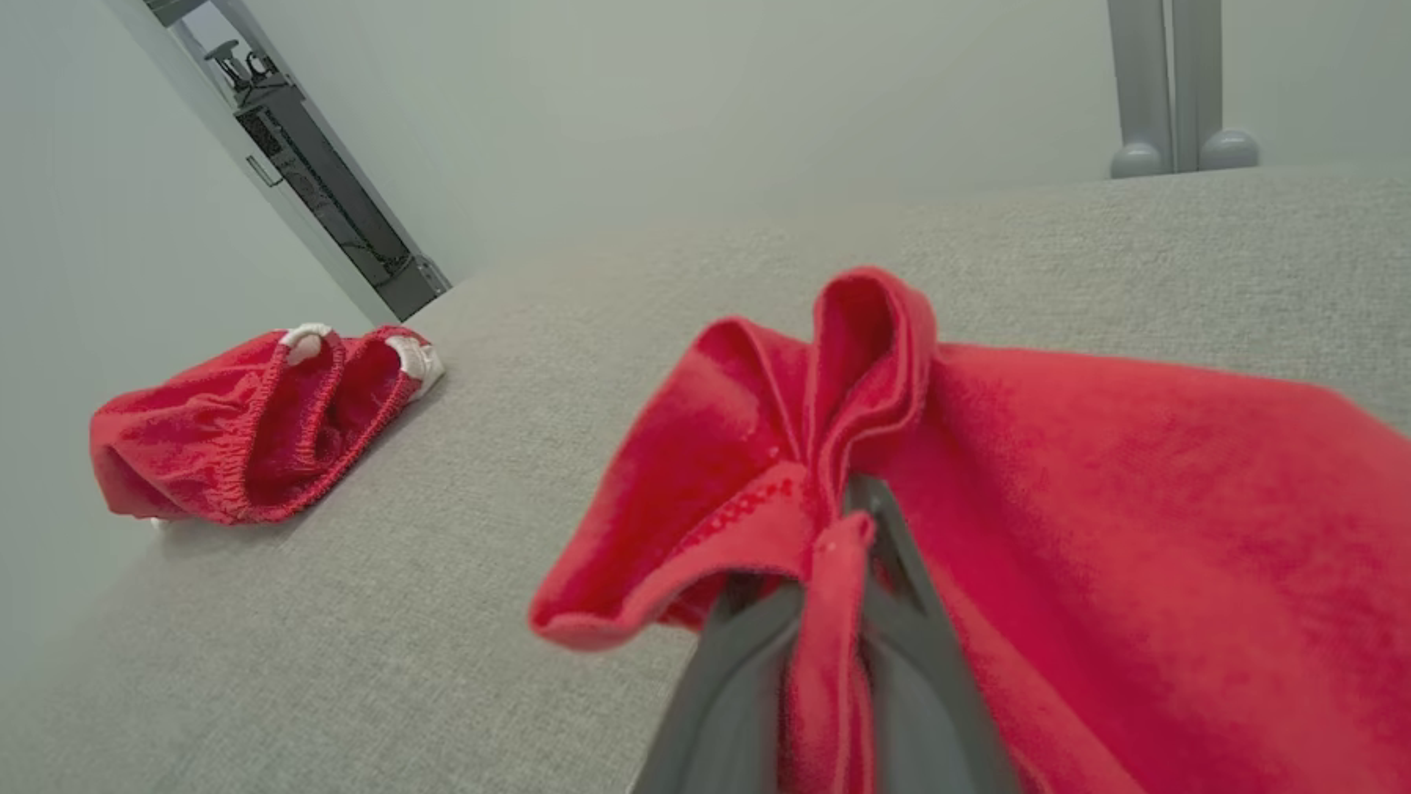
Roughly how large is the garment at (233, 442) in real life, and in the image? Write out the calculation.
Real size ≈ 16.9 cm
Edges: (106, 498), (436, 356)
Apparent size = sqrt((436 - 106)^2 + (498 - 356)^2) = 359 px
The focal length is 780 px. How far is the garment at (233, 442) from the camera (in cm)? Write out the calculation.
Distance = focal length * real size / apparent size = 780 * 16.9 / 359 = 36.7 cm
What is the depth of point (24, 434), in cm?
66.7
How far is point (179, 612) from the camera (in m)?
0.35
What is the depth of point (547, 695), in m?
0.22
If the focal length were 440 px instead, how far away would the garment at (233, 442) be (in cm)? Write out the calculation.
Distance = focal length * real size / apparent size = 440 * 16.9 / 359 = 20.7 cm
